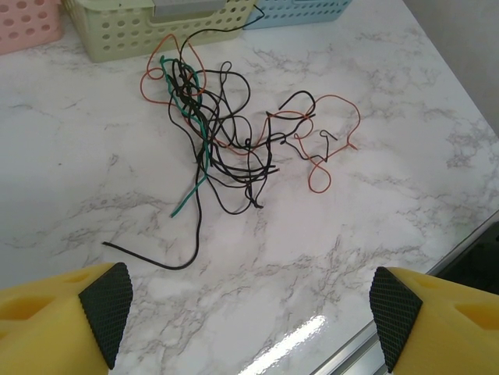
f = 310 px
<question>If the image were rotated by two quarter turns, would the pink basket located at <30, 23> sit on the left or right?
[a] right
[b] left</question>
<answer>a</answer>
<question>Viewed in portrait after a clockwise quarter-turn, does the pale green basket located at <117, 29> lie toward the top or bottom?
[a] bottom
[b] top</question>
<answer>b</answer>
